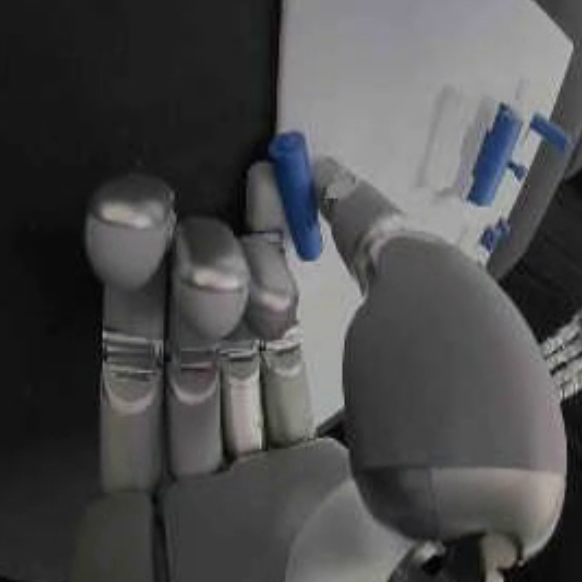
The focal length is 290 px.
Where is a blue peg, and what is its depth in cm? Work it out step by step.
Location: (297, 195)
Edges: (283, 133), (314, 260)
Size in the image = sqrt((314 - 283)^2 + (260 - 133)^2) = 131 px
True size ≈ 5.5 cm
Depth = focal length * true size / size in the image = 290 * 5.5 / 131 = 12.2 cm
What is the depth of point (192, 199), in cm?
11.9
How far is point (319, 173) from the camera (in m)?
0.133
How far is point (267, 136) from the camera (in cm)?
12.4
